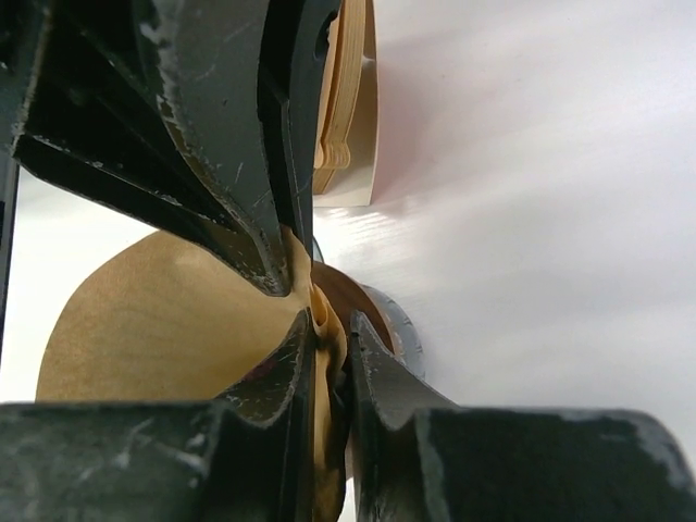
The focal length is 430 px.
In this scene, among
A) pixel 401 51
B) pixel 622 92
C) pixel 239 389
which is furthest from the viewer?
pixel 401 51

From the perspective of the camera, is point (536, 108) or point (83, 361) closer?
point (83, 361)

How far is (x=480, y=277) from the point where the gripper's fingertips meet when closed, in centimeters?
15.0

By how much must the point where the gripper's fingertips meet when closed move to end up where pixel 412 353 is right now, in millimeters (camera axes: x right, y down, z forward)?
(43, 35, 113)

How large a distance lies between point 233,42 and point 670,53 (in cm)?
33.3

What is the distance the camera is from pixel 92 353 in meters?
0.14

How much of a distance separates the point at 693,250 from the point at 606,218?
4.8cm

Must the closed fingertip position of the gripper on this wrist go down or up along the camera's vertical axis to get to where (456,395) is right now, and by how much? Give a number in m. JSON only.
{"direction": "down", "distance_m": 0.059}

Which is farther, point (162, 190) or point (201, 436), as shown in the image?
point (162, 190)

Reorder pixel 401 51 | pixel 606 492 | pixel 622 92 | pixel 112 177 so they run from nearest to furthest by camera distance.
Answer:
pixel 606 492, pixel 112 177, pixel 622 92, pixel 401 51

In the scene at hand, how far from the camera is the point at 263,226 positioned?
97 millimetres

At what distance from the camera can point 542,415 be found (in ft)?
0.11

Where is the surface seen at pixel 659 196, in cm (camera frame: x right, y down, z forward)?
(18.8, -4.1, 25.4)

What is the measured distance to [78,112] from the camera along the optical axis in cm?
8.5

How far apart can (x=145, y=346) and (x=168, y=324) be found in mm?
10

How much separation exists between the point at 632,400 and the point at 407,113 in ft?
0.76

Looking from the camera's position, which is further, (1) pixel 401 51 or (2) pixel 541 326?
(1) pixel 401 51

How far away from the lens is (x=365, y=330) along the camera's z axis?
0.12m

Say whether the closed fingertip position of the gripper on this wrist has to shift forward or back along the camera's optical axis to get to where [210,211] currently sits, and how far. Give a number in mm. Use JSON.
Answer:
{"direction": "back", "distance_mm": 46}

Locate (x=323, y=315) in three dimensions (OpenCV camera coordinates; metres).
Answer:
(-0.007, 0.014, 0.119)

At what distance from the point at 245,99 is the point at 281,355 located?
0.200 feet

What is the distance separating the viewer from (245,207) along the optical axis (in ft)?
0.28

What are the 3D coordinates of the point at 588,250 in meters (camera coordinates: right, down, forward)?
(0.147, -0.008, 0.257)

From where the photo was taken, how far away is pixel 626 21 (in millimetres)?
286

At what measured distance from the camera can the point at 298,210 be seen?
108 millimetres

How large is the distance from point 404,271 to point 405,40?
184 mm

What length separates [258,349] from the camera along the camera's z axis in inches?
5.97
